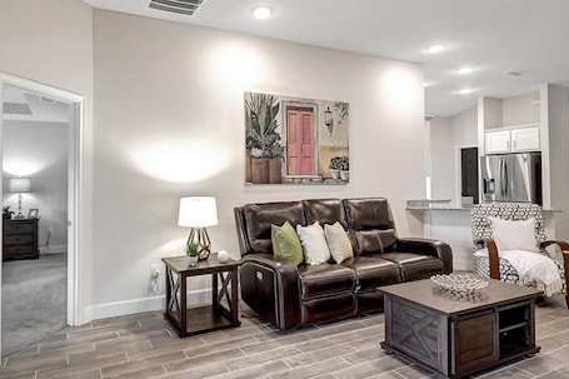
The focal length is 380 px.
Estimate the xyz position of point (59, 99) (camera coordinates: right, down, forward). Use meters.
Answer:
(-1.90, -0.76, 3.04)

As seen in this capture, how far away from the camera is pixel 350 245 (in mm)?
3949

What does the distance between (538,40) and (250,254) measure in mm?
4219

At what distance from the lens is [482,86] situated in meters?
7.13

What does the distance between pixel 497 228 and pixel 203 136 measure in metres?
3.33

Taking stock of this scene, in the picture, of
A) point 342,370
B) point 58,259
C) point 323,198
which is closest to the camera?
point 342,370

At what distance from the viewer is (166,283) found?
3515 millimetres

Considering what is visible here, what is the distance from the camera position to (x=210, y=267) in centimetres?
319

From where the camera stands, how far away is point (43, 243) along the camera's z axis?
21.6 feet

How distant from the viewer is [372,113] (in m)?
5.10

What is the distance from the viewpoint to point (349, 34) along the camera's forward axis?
4364mm

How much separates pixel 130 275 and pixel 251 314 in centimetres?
121

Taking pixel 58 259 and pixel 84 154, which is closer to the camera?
pixel 84 154

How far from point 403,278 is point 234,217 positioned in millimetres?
1735

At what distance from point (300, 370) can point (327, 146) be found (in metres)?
2.73

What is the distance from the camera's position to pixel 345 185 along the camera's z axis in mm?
4855

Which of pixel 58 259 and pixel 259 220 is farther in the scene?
pixel 58 259

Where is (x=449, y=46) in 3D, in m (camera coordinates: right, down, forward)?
(1.98, -1.74, 4.92)

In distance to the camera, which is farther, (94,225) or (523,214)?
(523,214)

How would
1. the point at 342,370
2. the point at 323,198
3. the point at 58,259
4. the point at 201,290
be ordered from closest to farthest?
the point at 342,370 → the point at 201,290 → the point at 323,198 → the point at 58,259

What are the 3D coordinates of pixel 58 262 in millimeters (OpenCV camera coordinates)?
(-3662, 1176, 5854)

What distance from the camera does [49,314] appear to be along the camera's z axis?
3.50 m

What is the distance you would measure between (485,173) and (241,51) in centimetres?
604
